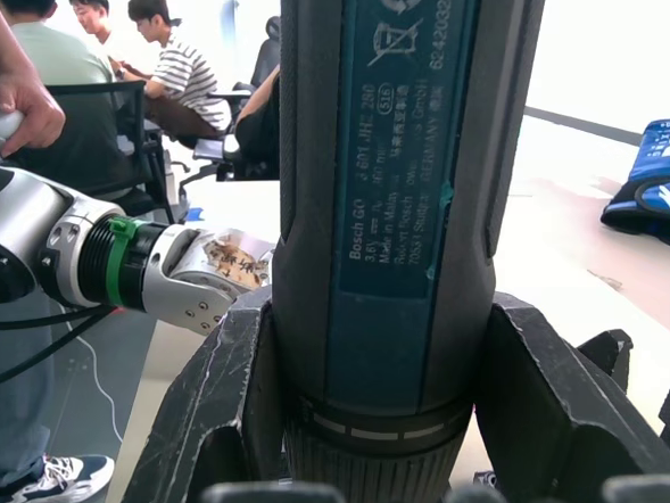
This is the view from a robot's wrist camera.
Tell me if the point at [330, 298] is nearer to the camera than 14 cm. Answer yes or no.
Yes

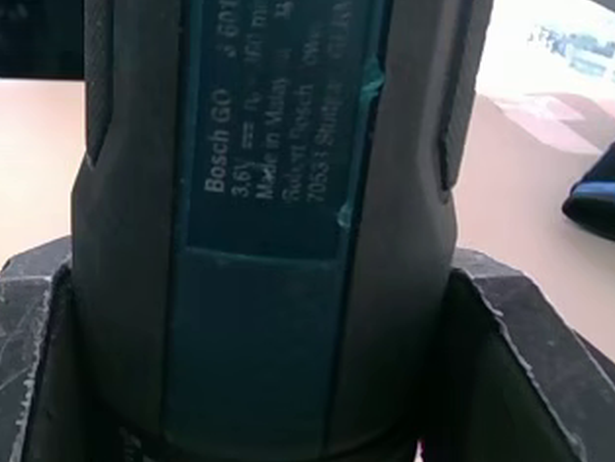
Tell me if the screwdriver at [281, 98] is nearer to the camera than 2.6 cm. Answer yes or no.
No

